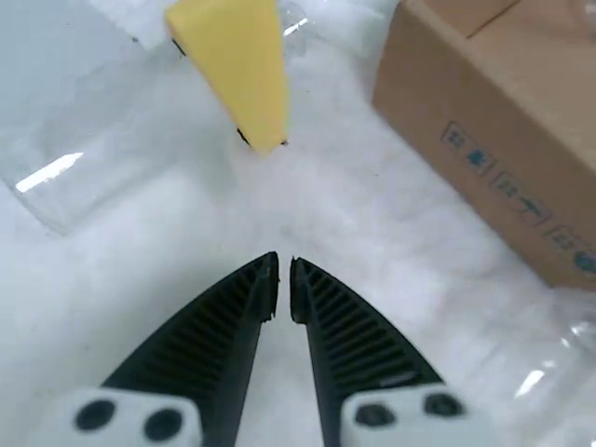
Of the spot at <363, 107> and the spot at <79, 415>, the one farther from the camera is the spot at <363, 107>.
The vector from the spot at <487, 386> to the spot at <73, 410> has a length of 12.5 centimetres.
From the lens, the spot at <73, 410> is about 7.2 centimetres away.
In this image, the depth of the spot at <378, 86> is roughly 16.2 centimetres.
